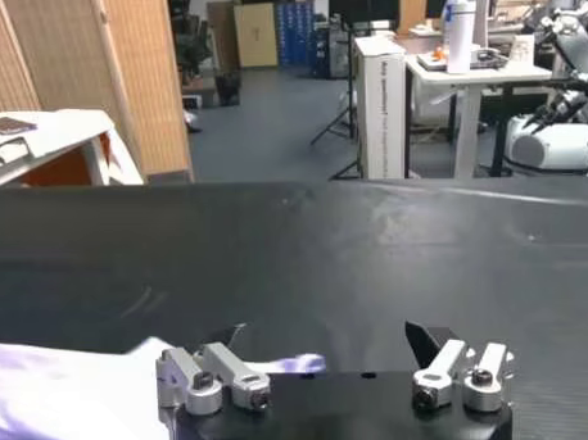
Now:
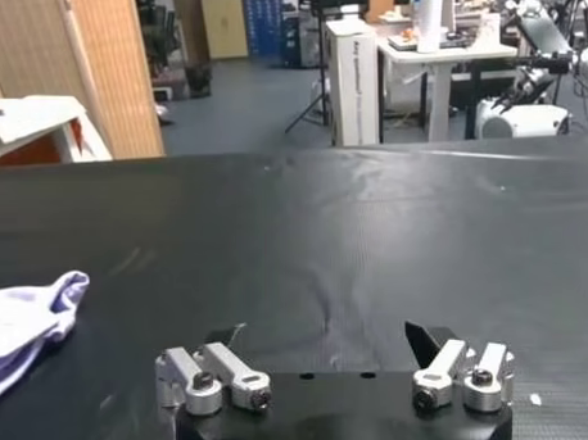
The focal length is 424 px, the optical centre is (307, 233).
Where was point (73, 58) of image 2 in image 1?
[107, 69]
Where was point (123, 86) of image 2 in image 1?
[154, 96]
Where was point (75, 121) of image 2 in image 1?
[104, 135]
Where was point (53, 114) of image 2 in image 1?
[83, 129]
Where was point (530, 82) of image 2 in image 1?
[565, 103]
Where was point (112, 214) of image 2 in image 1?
[128, 247]
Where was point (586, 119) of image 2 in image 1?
out of view
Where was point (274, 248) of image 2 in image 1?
[287, 296]
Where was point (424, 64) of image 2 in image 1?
[453, 85]
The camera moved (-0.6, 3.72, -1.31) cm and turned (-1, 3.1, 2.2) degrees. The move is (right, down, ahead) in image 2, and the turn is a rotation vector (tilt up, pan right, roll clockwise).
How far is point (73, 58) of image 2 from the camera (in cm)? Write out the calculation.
Match in image 1: (107, 69)
Lens distortion: small
Corrected for the turn = (107, 69) rotated by (1, -3.1, -2.2) degrees = (70, 64)
Shift in y = 64 - 58 = 6 px, too small to triangulate
Depth by eye ≈ 200.6 cm
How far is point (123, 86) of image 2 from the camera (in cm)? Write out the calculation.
Match in image 1: (154, 96)
Lens distortion: small
Corrected for the turn = (154, 96) rotated by (1, -3.1, -2.2) degrees = (121, 91)
Shift in y = 91 - 86 = 5 px, too small to triangulate
Depth by eye ≈ 235.6 cm
